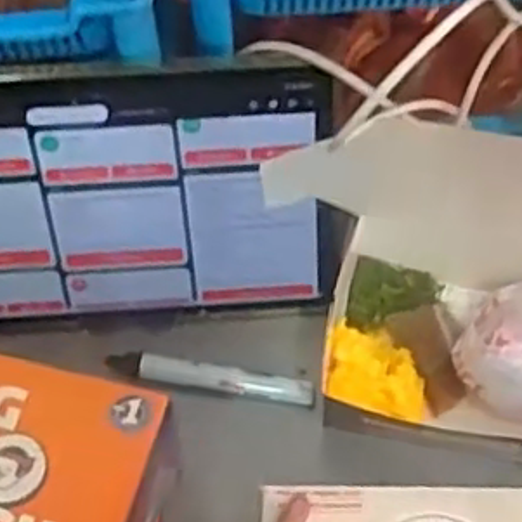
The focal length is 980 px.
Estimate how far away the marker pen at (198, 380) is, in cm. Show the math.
Opposite edges: (105, 361), (315, 396)
Real span across the line of sight ≈ 12.8 cm
Span in the image = √((315 − 105)² + (396 − 361)²) = 213 px
Distance from the camera = focal length × real span ÷ span in the image = 980 × 12.8 ÷ 213 = 58.9 cm
